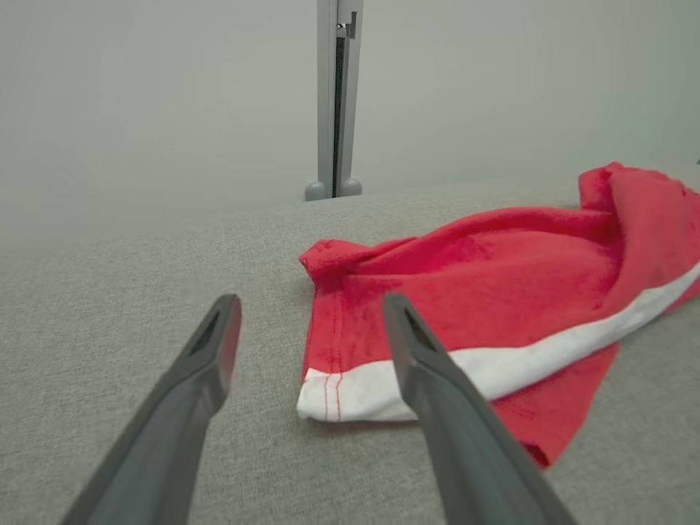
Operator: Please tell me the depth of pixel x=240, y=84 as seen from the camera. (Unit: cm) Answer in a sentence.
Robot: By my estimate, pixel x=240, y=84 is 55.0 cm from the camera.
Operator: The garment at pixel x=510, y=292 and pixel x=495, y=383: which one is nearer to the camera? Answer in a sentence.
Robot: Of the garment at pixel x=510, y=292 and pixel x=495, y=383, nearest the camera position is pixel x=495, y=383.
Operator: Let me know the depth of pixel x=482, y=48. (Unit: cm) Answer in a sentence.
Robot: Pixel x=482, y=48 has a depth from the camera of 63.9 cm.
Operator: what is distance of pixel x=128, y=338 to the camera
(Unit: cm) Answer in a sentence.
Robot: The scene depth at pixel x=128, y=338 is 19.6 cm.
Operator: I'd like the distance from the camera to pixel x=399, y=20. (Unit: cm) Answer in a sentence.
Robot: Pixel x=399, y=20 appears at a camera distance of 57.3 cm.
Operator: From pixel x=240, y=84, how far is pixel x=482, y=48, in cm? Answer in a sentence.
Robot: From pixel x=240, y=84 to pixel x=482, y=48 it is 41.5 cm.
